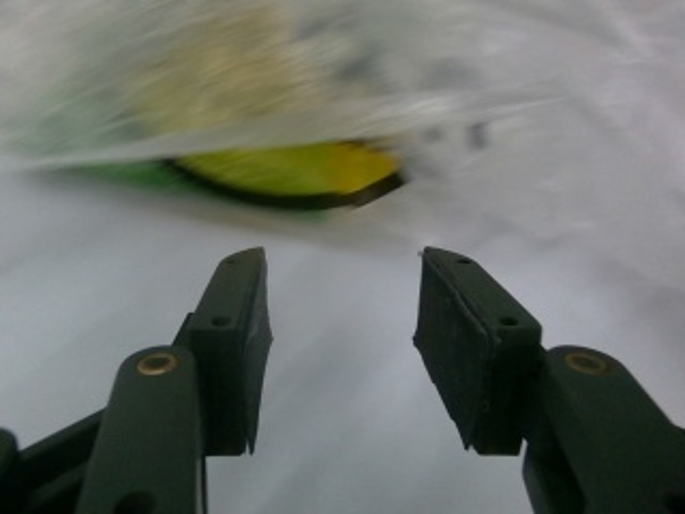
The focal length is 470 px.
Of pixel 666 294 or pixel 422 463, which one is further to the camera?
pixel 666 294

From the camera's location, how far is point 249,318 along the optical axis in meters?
0.079

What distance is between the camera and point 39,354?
0.132 metres

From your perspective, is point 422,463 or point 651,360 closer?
point 422,463

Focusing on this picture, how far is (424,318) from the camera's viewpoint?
0.327 ft

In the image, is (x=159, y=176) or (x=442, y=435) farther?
(x=159, y=176)

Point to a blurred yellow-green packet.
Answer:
[296, 174]

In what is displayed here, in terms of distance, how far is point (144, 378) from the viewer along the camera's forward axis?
6.5 cm

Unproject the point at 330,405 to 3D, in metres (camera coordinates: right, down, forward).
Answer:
(-0.004, 0.045, 0.139)

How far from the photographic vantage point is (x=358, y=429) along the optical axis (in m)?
0.137

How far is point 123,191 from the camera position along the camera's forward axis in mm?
164

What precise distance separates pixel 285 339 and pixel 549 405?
94mm

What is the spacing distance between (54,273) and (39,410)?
0.144 ft

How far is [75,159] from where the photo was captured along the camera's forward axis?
0.539 feet

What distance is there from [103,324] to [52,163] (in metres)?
0.068

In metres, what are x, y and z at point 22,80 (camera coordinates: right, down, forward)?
(-0.131, -0.073, 0.178)

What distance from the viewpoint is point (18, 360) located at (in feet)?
0.427

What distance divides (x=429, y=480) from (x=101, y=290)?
0.116m
